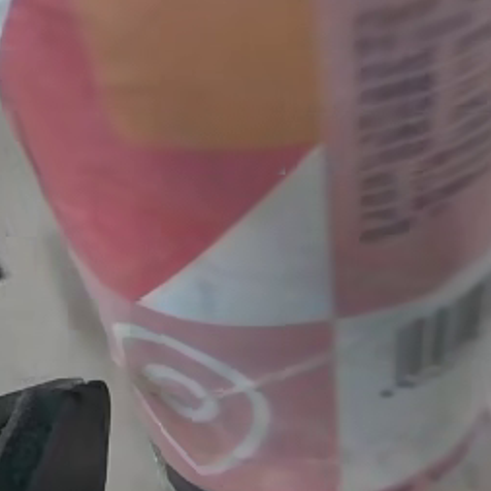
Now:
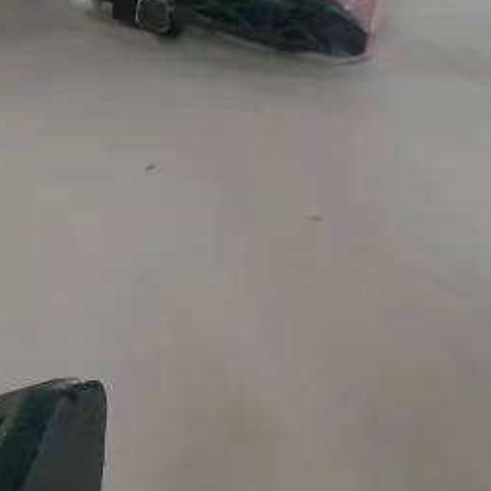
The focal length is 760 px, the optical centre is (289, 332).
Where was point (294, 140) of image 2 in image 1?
hidden
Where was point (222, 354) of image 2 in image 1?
out of view
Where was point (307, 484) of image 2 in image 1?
out of view
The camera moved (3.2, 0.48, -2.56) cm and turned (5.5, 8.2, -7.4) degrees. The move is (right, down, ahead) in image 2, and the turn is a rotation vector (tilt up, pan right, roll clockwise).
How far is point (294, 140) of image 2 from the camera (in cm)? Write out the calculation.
Match in image 1: hidden, so can't triangulate
Depth ≈ 24.5 cm
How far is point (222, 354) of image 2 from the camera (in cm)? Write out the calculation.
Match in image 1: out of view, so can't triangulate
Depth ≈ 17.0 cm
